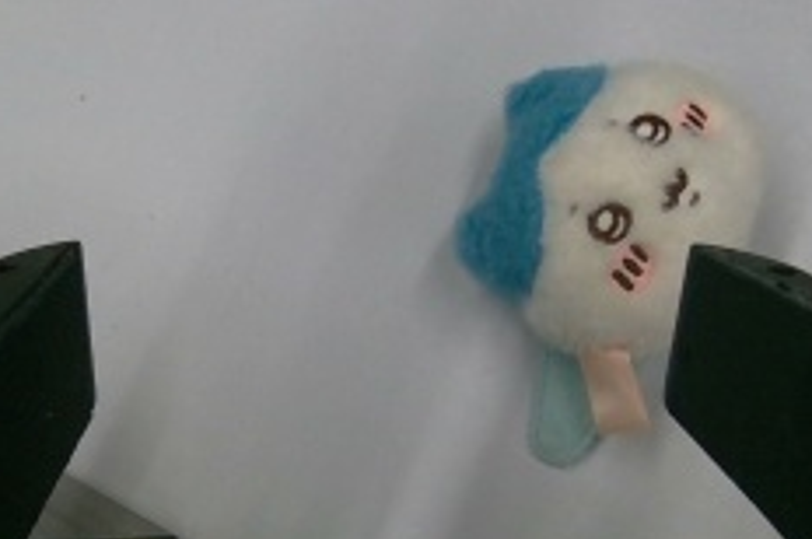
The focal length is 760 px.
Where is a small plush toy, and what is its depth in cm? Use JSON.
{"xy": [624, 183], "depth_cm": 14.6}
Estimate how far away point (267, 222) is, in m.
0.20
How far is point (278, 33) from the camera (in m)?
0.22
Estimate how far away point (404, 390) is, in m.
0.18
